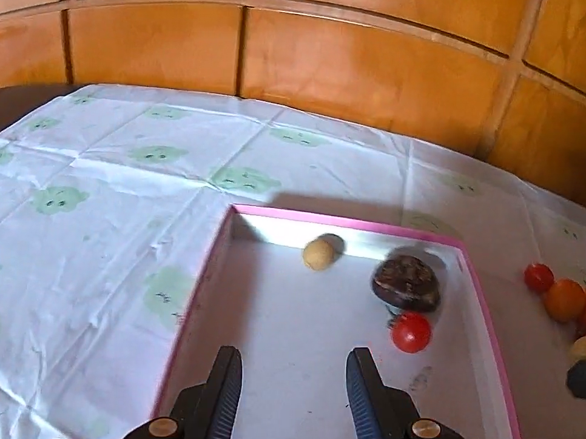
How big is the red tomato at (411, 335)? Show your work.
True size ≈ 2.5 cm
Edge pixels: (411, 312), (411, 353)
Size in pixels = 353 - 312 = 41 px
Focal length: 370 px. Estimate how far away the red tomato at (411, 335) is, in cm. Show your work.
Distance from the camera = focal length · true size / size in pixels = 370 · 2.5 / 41 = 22.6 cm
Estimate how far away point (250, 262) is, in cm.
27.0
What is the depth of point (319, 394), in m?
0.20
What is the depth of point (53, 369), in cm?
18.6
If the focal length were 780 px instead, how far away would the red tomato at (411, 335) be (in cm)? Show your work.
Distance from the camera = focal length · true size / size in pixels = 780 · 2.5 / 41 = 47.6 cm
